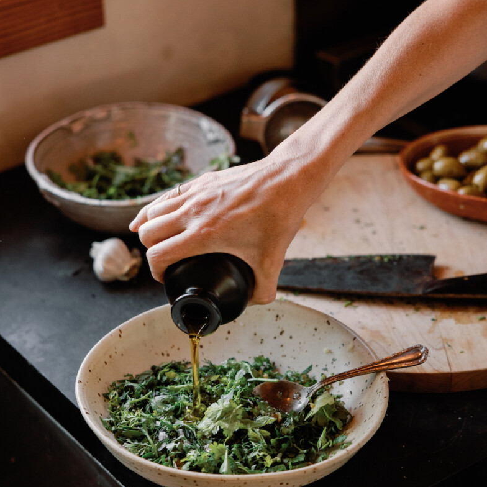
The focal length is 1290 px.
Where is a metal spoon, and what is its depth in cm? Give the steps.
Pixel: (303, 394)
Opposite edges: (263, 399), (427, 351)
Size in the image = √((427 - 263)² + (399 - 351)²) = 171 px
Physical size ≈ 13.4 cm
Distance from the camera = focal length × physical size / size in the image = 1290 × 13.4 / 171 = 101.1 cm
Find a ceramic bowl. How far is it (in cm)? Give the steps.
Pixel: (237, 340)
Opposite edges: (75, 386), (387, 381)
Size in the image = √((387 - 75)² + (386 - 381)²) = 312 px
Physical size ≈ 25.2 cm
Distance from the camera = focal length × physical size / size in the image = 1290 × 25.2 / 312 = 104.2 cm
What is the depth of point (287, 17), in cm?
161.3
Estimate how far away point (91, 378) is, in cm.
100.0
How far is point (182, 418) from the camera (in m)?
0.995
